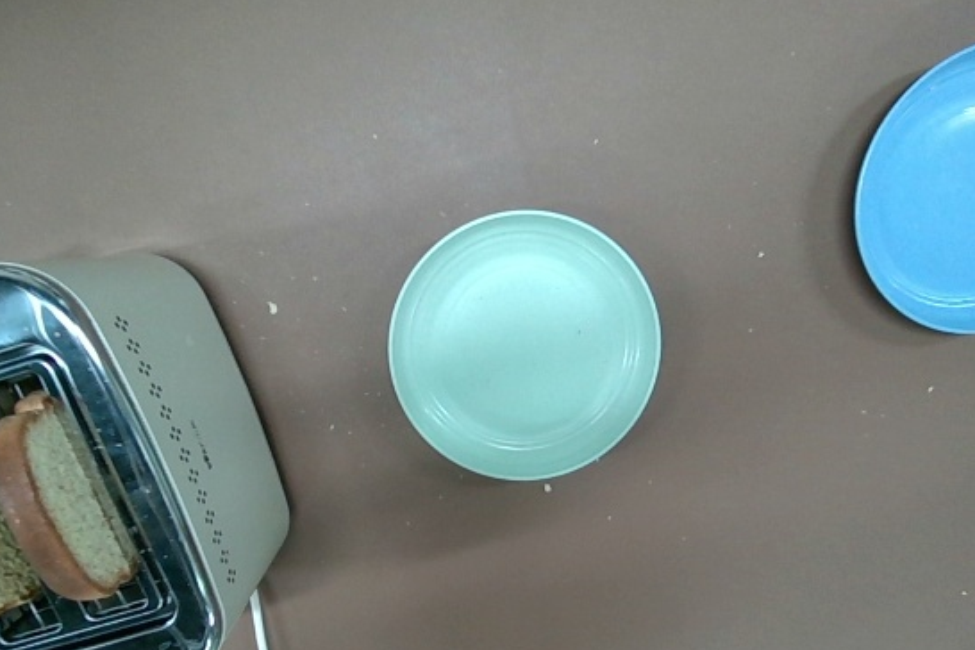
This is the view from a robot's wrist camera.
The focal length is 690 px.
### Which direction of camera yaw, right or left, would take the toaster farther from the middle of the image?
Right.

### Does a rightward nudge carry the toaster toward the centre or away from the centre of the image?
Toward the centre.

